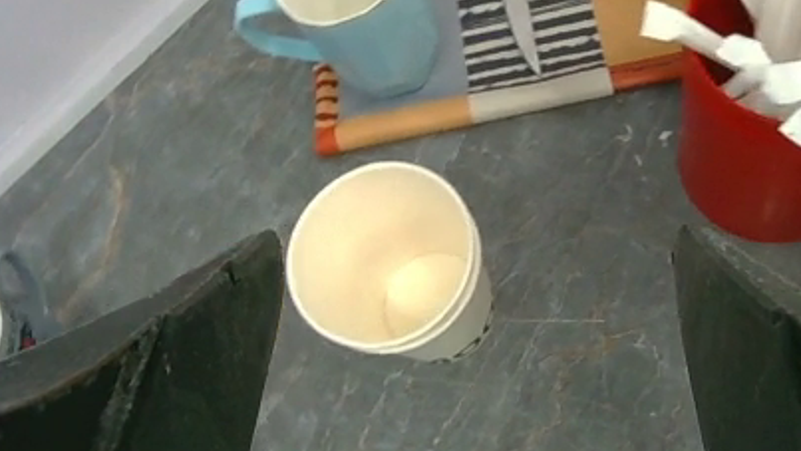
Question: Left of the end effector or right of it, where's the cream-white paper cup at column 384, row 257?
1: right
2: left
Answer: 2

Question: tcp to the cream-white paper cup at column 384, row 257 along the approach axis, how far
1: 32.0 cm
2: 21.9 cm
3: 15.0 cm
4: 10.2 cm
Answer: 3

